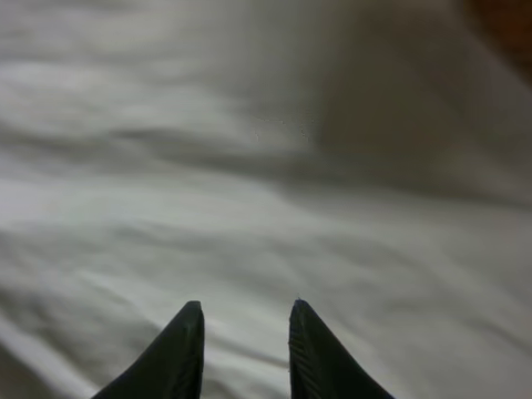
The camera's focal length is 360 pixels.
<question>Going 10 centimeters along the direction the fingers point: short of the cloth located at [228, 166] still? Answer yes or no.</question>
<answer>no</answer>
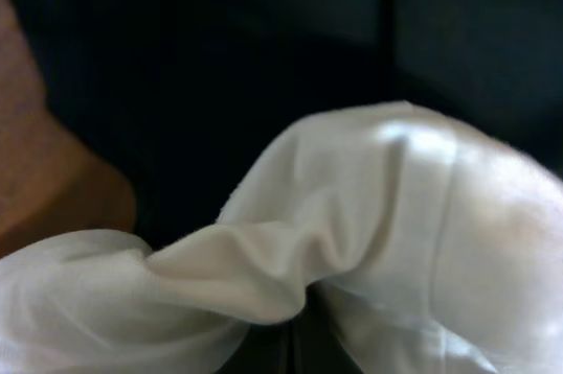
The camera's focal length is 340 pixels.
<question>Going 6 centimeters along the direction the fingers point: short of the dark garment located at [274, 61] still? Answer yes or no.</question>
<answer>no</answer>
